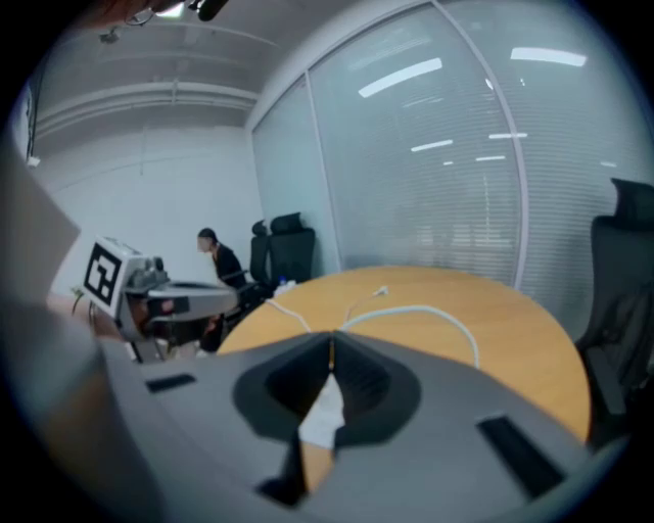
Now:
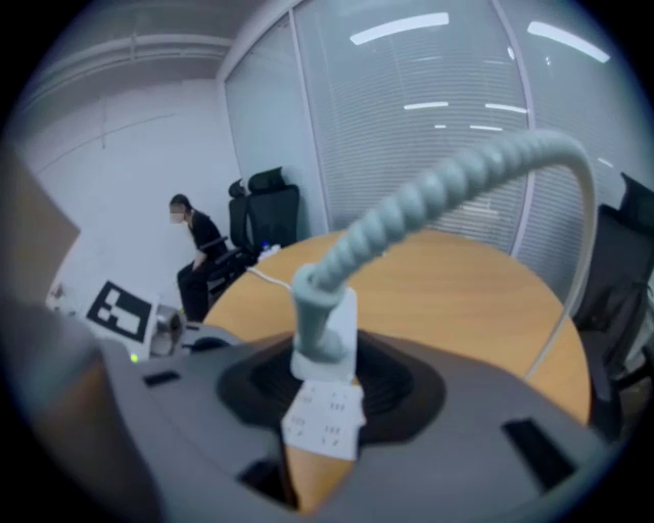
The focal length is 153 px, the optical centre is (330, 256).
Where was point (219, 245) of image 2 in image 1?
[239, 277]
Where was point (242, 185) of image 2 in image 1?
[265, 225]
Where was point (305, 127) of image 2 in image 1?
[320, 176]
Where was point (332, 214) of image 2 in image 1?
[344, 254]
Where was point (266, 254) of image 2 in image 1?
[282, 289]
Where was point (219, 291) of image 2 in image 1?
[234, 320]
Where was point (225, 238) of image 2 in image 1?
[245, 271]
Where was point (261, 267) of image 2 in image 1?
[277, 299]
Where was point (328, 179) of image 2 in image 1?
[340, 222]
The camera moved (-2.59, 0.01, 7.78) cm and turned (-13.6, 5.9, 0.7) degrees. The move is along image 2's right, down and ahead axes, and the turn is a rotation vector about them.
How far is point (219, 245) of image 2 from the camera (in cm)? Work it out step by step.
Match in image 1: (239, 277)
Lens distortion: too large to triangulate
Estimated depth ~ 115.9 cm
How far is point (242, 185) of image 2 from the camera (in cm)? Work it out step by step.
Match in image 1: (265, 225)
Lens distortion: too large to triangulate
Estimated depth ~ 136.4 cm
